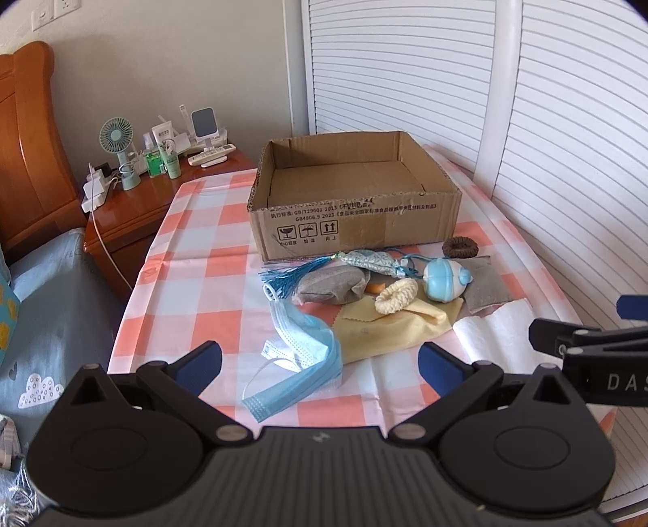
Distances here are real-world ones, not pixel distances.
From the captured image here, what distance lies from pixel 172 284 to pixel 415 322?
29.5 centimetres

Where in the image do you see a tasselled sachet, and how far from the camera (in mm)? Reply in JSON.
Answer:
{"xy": [365, 260], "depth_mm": 326}

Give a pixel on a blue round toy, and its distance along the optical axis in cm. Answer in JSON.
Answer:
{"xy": [444, 280], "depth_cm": 28.9}

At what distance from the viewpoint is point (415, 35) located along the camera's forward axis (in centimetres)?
49.0

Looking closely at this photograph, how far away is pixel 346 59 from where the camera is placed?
72.8cm

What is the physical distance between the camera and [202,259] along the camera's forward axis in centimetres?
38.7

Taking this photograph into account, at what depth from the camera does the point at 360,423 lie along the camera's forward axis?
0.743ft

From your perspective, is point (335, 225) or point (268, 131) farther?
point (268, 131)

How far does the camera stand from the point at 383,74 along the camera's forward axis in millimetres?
644

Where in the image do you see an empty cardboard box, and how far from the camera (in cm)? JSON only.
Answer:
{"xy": [357, 211], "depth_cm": 33.2}

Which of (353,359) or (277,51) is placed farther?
(277,51)

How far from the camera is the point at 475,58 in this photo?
16.03 inches

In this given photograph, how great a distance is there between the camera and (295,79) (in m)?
0.945

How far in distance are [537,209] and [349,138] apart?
0.364 m

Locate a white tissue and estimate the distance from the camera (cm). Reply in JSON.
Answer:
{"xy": [494, 328], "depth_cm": 27.2}

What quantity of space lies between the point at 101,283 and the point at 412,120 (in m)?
0.869

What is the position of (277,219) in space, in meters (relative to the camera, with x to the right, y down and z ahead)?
(-0.047, -0.059, 0.328)

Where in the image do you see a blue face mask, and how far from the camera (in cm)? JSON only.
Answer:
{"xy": [302, 345], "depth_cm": 24.2}

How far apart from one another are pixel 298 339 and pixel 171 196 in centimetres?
57.7

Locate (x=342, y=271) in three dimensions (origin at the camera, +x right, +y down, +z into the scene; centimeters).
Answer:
(2.4, -0.1, 32.3)

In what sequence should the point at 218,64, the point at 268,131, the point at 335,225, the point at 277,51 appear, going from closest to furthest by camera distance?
1. the point at 335,225
2. the point at 218,64
3. the point at 277,51
4. the point at 268,131

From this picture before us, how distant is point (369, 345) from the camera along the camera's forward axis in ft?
0.902

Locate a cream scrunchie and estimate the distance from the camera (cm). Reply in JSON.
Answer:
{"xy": [396, 295], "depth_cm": 29.2}
